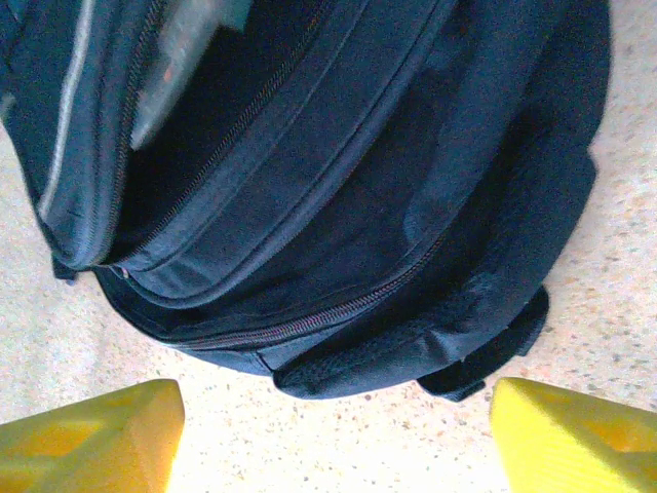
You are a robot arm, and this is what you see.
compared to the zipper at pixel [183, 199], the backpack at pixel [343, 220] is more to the right in this shot.
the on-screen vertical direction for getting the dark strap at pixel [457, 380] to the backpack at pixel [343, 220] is up
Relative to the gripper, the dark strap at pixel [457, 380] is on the right.
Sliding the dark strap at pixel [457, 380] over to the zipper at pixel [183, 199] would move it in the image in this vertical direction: up.
